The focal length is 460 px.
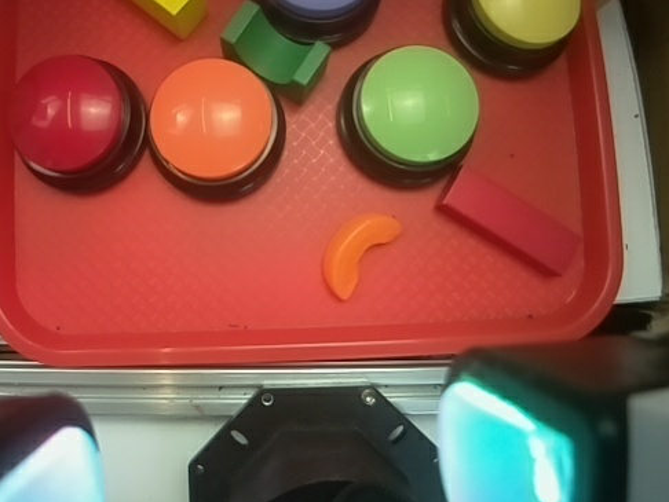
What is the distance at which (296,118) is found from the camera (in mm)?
294

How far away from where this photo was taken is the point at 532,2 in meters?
0.289

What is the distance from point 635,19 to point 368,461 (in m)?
0.368

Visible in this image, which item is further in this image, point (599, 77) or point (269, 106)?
point (599, 77)

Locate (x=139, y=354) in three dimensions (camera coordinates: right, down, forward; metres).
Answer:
(-0.116, 0.062, 0.259)

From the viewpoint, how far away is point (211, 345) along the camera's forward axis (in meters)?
0.267

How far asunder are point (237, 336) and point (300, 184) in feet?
0.340

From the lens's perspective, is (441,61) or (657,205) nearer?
(441,61)

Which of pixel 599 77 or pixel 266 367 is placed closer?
pixel 266 367

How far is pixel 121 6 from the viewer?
0.926 feet

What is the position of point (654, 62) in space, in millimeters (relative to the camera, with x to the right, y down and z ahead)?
(235, -137, 337)

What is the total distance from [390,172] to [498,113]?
0.097 m

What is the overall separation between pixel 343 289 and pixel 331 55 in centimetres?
15.4

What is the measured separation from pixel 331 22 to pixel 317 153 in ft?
0.260

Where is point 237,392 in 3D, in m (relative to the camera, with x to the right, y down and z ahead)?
(-0.058, 0.086, 0.270)

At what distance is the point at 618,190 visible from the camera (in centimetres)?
31.4

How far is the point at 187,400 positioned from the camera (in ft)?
0.877

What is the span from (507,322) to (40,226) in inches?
12.09

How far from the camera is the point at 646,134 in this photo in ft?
1.121

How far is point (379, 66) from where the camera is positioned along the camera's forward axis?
271mm

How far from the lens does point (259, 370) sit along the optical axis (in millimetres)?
272
